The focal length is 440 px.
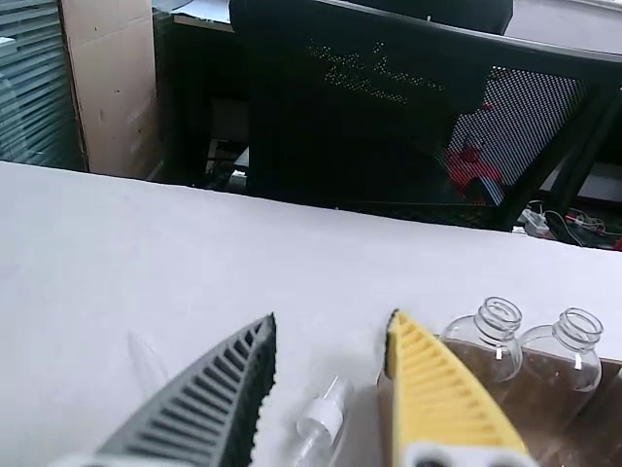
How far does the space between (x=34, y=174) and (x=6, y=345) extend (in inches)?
9.75

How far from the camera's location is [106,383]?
0.904 ft

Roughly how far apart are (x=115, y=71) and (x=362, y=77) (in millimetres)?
828

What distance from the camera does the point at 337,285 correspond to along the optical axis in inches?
15.18

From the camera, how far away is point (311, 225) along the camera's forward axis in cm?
46.0

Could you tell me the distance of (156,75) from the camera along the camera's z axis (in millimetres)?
1383

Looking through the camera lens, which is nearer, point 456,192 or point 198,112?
point 456,192

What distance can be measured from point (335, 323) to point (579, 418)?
0.18m

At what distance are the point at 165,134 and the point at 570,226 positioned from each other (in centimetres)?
175.2

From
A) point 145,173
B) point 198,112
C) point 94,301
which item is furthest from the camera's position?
point 198,112

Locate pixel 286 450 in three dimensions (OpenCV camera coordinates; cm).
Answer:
(-1.5, 12.6, 25.7)

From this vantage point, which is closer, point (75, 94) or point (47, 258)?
point (47, 258)

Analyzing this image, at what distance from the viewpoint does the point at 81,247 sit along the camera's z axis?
1.250 feet

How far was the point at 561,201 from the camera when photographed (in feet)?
6.75

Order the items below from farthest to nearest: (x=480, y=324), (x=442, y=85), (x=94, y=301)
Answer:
1. (x=442, y=85)
2. (x=94, y=301)
3. (x=480, y=324)

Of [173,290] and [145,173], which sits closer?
[173,290]

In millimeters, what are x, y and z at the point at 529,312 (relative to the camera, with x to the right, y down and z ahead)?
(193, 70, 392)

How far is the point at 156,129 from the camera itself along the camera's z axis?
4.735 ft

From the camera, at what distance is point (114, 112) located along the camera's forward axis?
1148 millimetres

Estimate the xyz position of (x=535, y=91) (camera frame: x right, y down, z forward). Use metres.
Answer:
(0.269, -0.172, 0.533)

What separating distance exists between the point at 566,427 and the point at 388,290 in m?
0.16

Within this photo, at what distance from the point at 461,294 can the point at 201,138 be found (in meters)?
1.59

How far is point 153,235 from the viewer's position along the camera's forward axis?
409 mm
